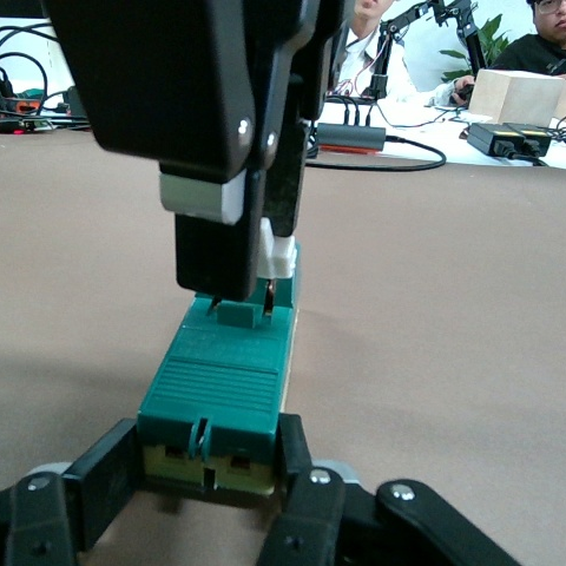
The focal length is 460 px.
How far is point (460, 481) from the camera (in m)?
0.156
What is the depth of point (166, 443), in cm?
14.1
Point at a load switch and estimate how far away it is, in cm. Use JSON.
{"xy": [223, 382], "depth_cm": 15.2}
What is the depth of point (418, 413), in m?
0.184
